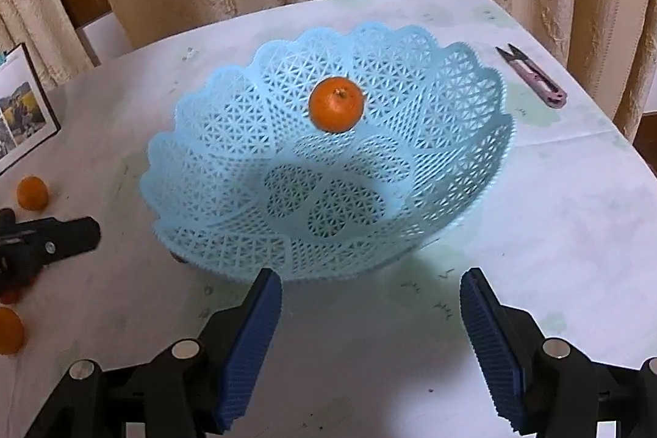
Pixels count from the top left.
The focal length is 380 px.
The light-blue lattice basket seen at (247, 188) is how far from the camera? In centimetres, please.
23.8 cm
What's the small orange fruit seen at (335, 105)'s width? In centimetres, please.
3.8 cm
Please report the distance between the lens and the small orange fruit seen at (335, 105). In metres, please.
0.248 m
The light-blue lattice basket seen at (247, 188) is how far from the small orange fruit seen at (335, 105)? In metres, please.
0.080 m
